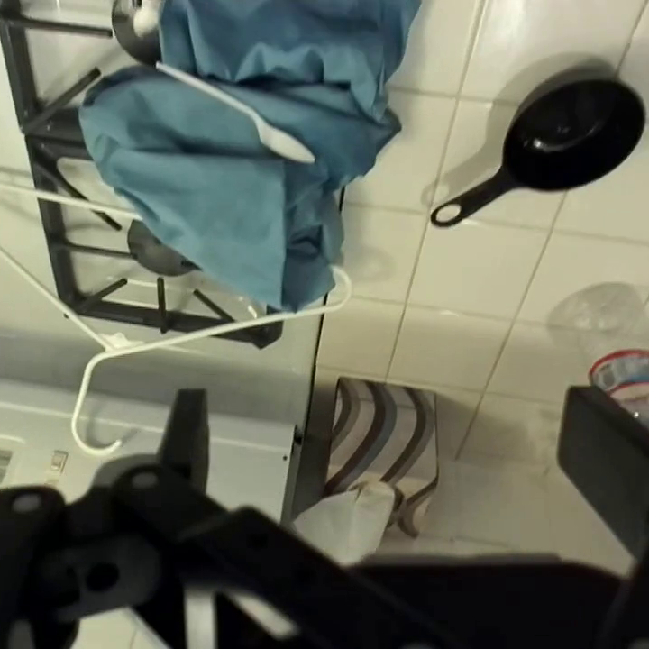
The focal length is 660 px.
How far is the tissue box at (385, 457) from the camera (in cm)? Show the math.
True size ≈ 11.2 cm
Edges: (329, 451), (437, 463)
Apparent size = √((437 - 329)² + (463 - 451)²) = 109 px
Distance from the camera = focal length · true size / apparent size = 660 · 11.2 / 109 = 67.8 cm
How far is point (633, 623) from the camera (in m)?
0.074
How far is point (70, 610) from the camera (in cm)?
11.2
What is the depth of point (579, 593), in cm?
8.9
